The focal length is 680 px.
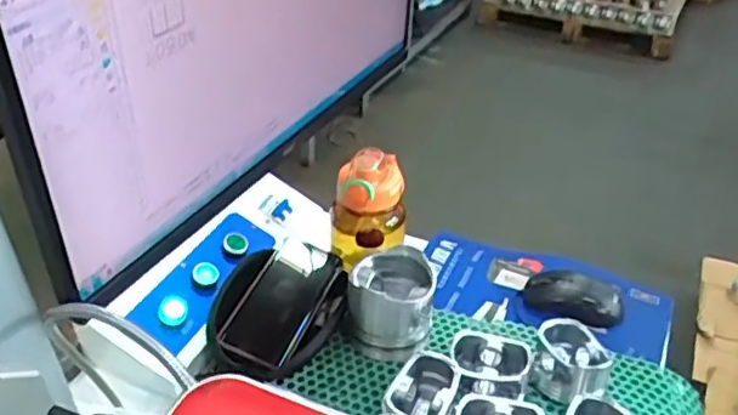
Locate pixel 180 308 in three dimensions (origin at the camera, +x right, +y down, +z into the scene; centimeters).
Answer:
(-19.7, 10.6, 70.7)

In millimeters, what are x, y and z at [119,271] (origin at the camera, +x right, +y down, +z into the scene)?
(-171, 44, 464)

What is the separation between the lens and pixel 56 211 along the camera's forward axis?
1.320 feet

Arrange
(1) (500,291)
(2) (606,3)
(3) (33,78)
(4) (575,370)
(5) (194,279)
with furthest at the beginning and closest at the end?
1. (2) (606,3)
2. (1) (500,291)
3. (5) (194,279)
4. (4) (575,370)
5. (3) (33,78)

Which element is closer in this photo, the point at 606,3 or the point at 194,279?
the point at 194,279

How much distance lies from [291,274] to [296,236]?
68 mm

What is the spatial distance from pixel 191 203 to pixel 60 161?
0.440 ft

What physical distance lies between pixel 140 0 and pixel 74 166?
10.6cm

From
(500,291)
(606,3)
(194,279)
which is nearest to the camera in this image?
(194,279)

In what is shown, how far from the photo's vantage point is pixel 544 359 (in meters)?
0.663

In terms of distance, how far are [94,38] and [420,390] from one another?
0.436 metres

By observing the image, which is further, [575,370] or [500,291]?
[500,291]

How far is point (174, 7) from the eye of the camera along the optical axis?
426 millimetres

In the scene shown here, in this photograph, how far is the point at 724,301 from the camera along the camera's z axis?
5.148 ft

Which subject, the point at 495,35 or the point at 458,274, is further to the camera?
the point at 495,35

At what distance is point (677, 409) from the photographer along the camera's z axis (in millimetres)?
676

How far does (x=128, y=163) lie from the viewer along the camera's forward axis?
440 mm

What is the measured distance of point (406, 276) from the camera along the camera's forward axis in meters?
0.727

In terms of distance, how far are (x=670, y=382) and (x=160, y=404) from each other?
0.521 m

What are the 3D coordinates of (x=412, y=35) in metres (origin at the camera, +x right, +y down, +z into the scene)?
(0.160, -0.636, 2.510)

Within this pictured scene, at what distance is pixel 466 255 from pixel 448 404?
28.5cm

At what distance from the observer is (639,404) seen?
66.4 cm

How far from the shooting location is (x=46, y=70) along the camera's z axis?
14.18 inches
